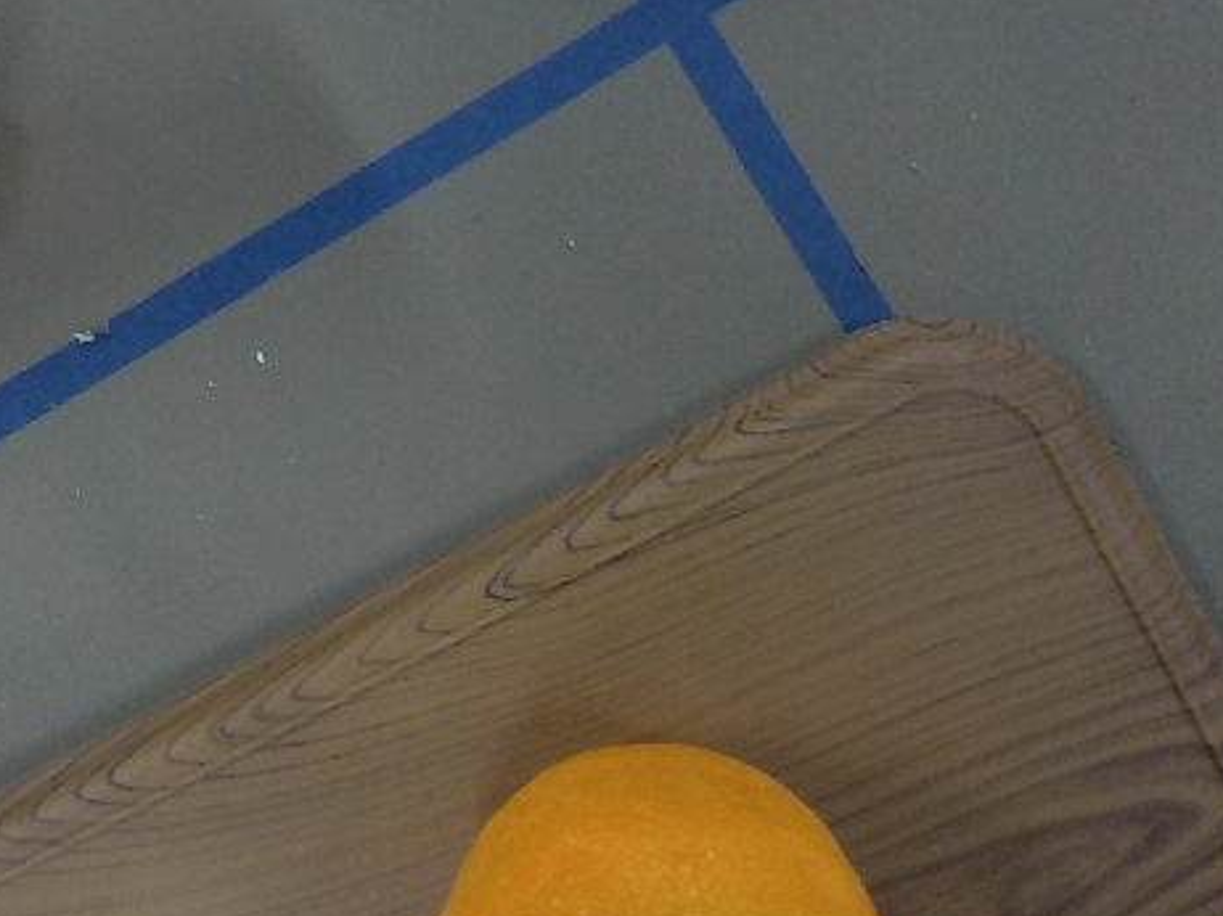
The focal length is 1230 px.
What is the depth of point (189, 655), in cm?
24.8
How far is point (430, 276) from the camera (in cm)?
24.8
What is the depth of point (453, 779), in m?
0.23
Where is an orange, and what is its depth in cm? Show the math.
Pixel: (652, 893)
Endpoints: (451, 890), (864, 890)
Span in pixels = 864 - 451 = 413 px
Real span ≈ 6.6 cm
Distance = focal length · real span / span in pixels = 1230 · 6.6 / 413 = 19.7 cm
